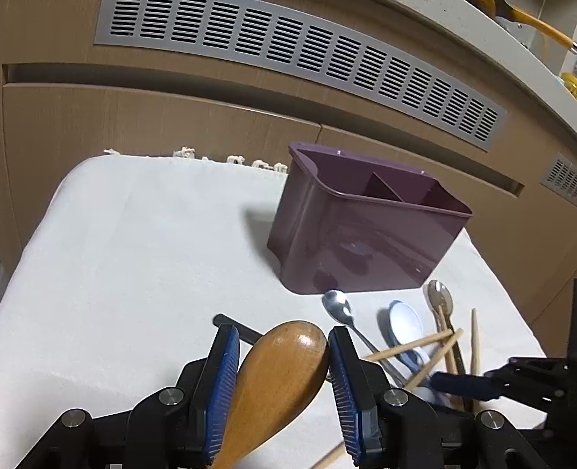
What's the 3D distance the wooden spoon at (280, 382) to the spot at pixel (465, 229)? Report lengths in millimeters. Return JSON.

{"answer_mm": 585}

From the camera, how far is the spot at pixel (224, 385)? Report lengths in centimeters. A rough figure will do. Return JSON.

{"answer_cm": 9}

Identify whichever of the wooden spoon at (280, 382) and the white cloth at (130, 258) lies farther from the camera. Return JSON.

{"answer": "white cloth"}

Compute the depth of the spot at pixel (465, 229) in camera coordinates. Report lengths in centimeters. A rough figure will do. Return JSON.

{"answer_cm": 58}

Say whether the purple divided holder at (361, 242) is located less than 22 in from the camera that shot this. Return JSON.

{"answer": true}

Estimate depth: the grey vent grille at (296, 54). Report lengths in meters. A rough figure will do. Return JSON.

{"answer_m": 0.35}

